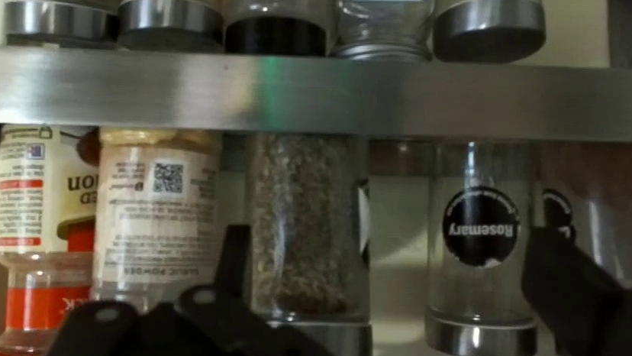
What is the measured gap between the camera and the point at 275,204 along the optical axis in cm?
18.2

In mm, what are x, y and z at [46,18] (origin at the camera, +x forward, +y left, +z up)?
(217, 107, 63)

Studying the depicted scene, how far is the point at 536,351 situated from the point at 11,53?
0.725 ft

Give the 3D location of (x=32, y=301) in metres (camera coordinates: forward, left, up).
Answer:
(0.198, 0.104, -0.045)

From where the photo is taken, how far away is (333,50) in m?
0.233

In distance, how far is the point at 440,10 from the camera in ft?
0.761

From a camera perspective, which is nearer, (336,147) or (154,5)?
(336,147)

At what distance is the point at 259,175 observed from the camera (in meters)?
0.186

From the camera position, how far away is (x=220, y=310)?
11.1 centimetres

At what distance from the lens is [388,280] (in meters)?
0.260

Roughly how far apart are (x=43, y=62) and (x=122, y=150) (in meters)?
0.037

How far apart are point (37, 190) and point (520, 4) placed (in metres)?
0.195

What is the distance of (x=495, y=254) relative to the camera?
221 millimetres

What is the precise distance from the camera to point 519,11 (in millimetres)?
224

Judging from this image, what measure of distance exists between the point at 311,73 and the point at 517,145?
0.322 feet

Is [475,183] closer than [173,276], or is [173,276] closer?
[173,276]

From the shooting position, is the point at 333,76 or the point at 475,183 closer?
the point at 333,76

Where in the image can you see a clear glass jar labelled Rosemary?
(479, 234)
